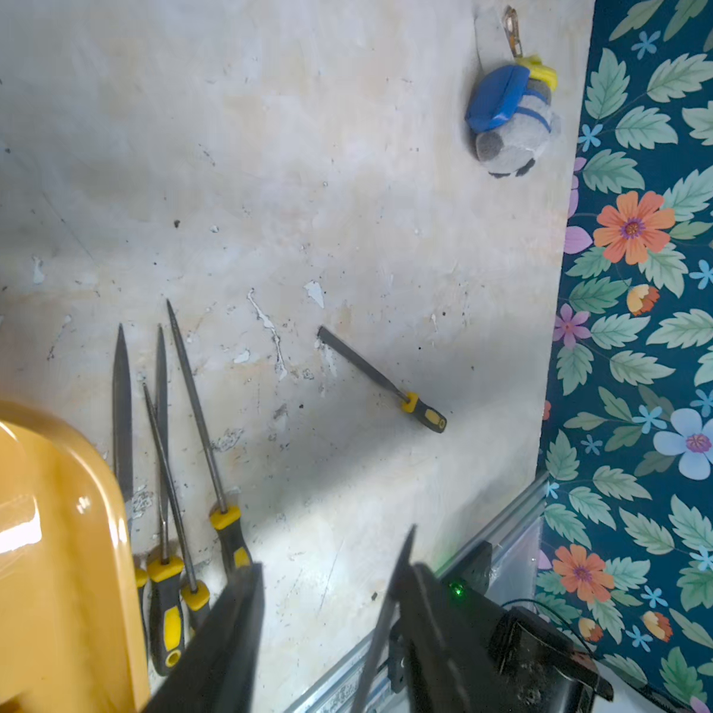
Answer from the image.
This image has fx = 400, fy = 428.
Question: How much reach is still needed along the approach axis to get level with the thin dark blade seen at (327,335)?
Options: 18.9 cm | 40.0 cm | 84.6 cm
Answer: 18.9 cm

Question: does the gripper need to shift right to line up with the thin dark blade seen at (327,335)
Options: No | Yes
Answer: No

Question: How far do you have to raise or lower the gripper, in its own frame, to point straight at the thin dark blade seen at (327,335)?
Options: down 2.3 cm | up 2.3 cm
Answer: down 2.3 cm

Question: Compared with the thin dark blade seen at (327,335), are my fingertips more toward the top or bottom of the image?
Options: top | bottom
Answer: bottom

